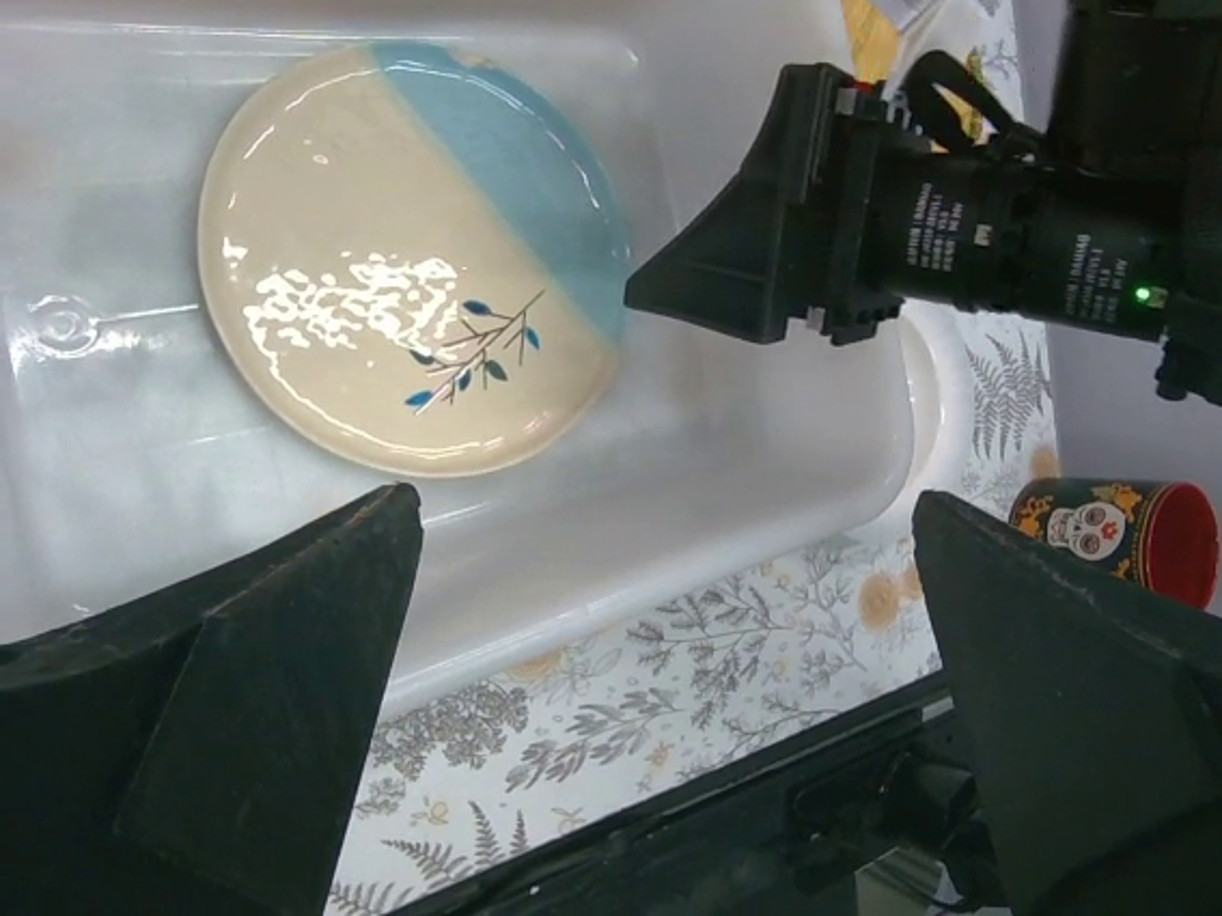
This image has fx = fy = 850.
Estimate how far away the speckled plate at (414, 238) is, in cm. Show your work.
True size ≈ 20.4 cm
Opposite edges: (393, 470), (430, 45)
Size in the image = √((430 − 393)² + (470 − 45)²) = 427 px
Distance from the camera = focal length × true size / size in the image = 850 × 20.4 / 427 = 40.6 cm
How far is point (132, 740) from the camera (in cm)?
7.2
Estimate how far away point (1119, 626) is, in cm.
8.5
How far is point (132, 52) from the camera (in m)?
0.346
